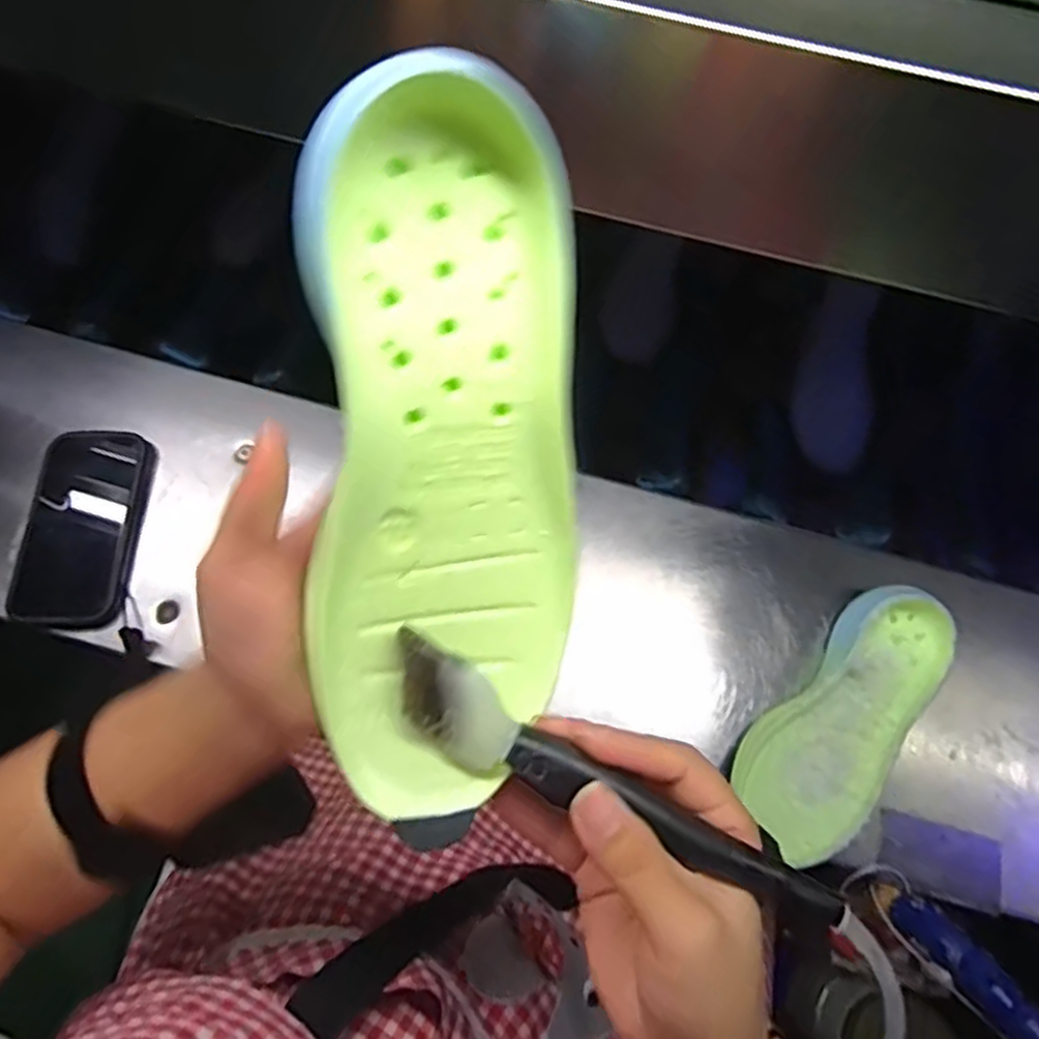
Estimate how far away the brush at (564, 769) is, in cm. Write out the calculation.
Opposite edges: (399, 651), (837, 925)
Real span across the line of sight ~ 17.3 cm
Apparent span = sqrt((837 - 399)**2 + (925 - 651)**2) = 517 px
Focal length ~ 720 px
Distance = focal length * real span / apparent span = 720 * 17.3 / 517 = 24.1 cm
